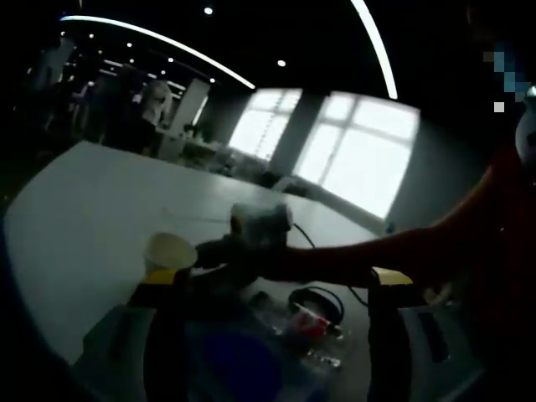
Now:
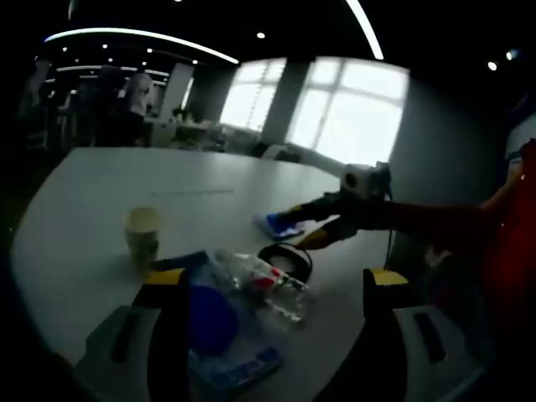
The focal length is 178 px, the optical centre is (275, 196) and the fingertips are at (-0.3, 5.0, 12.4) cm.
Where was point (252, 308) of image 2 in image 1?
[294, 357]
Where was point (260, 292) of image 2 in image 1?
[306, 342]
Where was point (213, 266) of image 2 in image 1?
[248, 312]
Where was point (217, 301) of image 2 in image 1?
[259, 351]
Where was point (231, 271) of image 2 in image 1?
[270, 319]
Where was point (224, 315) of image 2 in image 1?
[269, 366]
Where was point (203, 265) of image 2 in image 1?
[240, 313]
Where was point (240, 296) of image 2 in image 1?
[282, 345]
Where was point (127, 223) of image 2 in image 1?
[147, 250]
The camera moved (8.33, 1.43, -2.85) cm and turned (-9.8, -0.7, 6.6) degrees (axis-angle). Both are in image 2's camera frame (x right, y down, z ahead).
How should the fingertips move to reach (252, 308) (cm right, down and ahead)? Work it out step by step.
In image 1: (294, 357)
Lens distortion: too large to triangulate
Estimated depth: about 22.2 cm
Right of the camera: about -3.3 cm
Down from the camera: about 16.5 cm
From the fingertips = (right, down, depth) - fingertips = (-3.3, 16.5, 22.2) - (-0.3, 5.0, 12.4) = (-3.0, 11.5, 9.8) cm
Between the fingers? no
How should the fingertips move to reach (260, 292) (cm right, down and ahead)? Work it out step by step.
In image 1: (306, 342)
Lens distortion: too large to triangulate
Estimated depth: about 23.0 cm
Right of the camera: about -2.1 cm
Down from the camera: about 14.0 cm
From the fingertips = (right, down, depth) - fingertips = (-2.1, 14.0, 23.0) - (-0.3, 5.0, 12.4) = (-1.8, 9.0, 10.6) cm
Between the fingers? no
